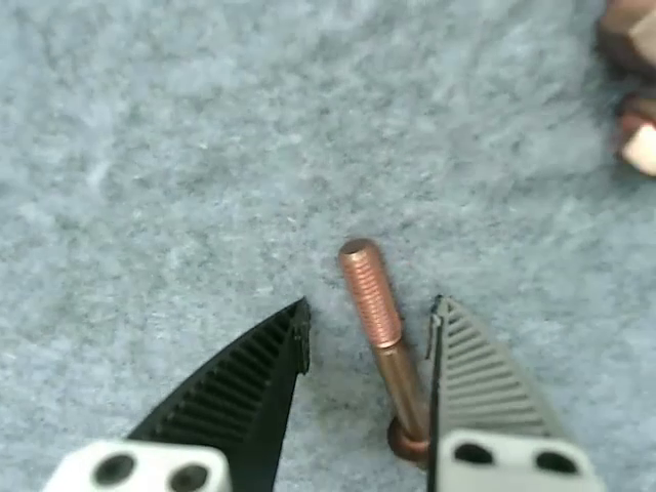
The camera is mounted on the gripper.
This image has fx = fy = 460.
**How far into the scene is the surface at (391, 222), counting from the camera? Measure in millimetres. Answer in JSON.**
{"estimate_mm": 102}

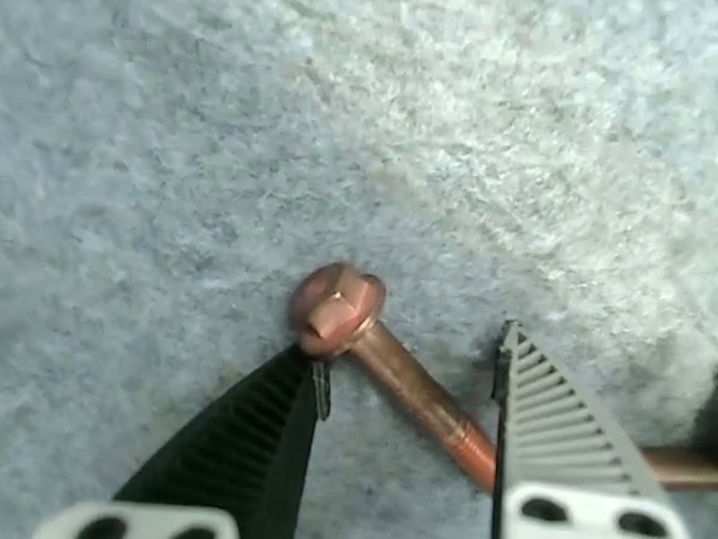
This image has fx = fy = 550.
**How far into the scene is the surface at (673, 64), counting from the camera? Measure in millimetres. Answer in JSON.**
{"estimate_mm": 100}

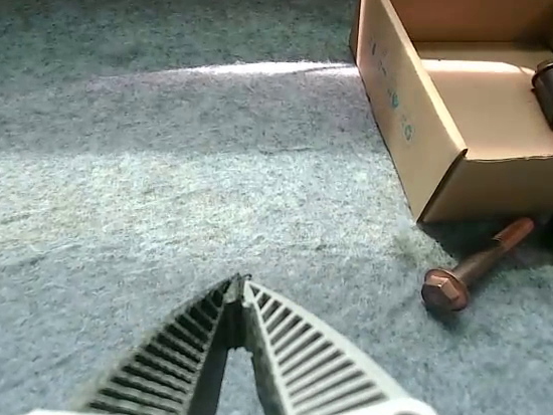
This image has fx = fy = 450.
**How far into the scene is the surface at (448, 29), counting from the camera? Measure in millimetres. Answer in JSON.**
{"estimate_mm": 313}

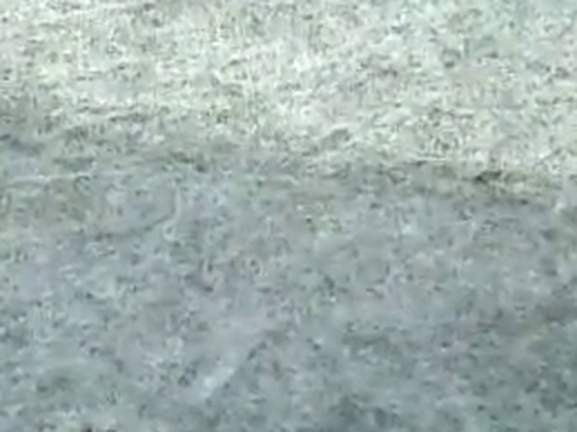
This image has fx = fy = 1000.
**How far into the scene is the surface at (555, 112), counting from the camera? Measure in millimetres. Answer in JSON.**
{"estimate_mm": 208}

